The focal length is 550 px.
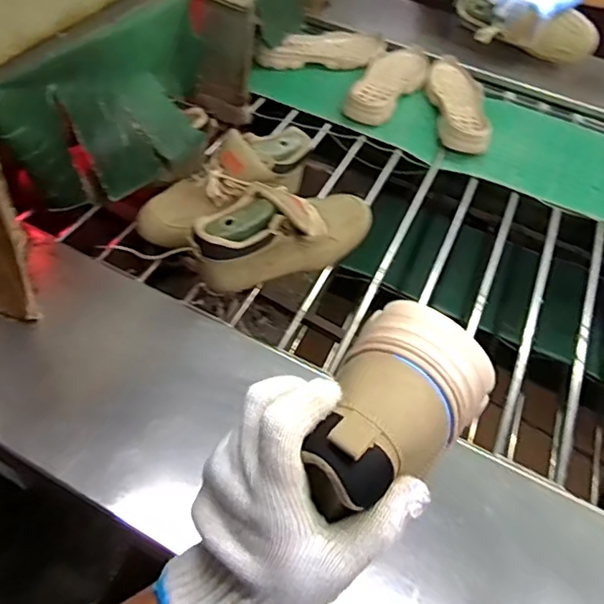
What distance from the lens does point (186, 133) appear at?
0.77 m

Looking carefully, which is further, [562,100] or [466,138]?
[562,100]

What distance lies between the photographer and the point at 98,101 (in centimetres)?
68.6

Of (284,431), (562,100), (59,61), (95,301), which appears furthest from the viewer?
(562,100)

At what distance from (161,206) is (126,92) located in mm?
160

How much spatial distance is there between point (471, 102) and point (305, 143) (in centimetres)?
44.8

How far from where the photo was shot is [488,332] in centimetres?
113.5

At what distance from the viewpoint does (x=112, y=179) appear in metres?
0.74

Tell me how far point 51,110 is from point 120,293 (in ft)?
0.81

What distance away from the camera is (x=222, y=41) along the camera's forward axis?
2.592 ft

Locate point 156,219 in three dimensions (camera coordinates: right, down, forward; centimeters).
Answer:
(-19.8, -11.3, 72.9)

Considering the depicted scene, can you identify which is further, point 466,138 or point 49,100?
point 466,138

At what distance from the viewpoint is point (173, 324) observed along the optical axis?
783 mm

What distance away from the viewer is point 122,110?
2.308ft

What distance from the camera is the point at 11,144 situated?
61.9 centimetres

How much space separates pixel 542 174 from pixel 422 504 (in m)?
0.81

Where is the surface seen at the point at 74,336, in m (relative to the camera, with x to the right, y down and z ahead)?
(-0.301, 0.042, 0.724)

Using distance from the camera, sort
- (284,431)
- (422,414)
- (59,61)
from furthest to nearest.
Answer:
(59,61) → (422,414) → (284,431)

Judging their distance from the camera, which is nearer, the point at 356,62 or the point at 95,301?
the point at 95,301

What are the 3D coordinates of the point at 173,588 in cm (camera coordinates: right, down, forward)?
(-7.6, 16.5, 34.3)

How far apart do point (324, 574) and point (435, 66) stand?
40.97 inches

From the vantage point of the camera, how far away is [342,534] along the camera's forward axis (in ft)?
1.05

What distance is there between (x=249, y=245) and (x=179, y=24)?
0.37 m
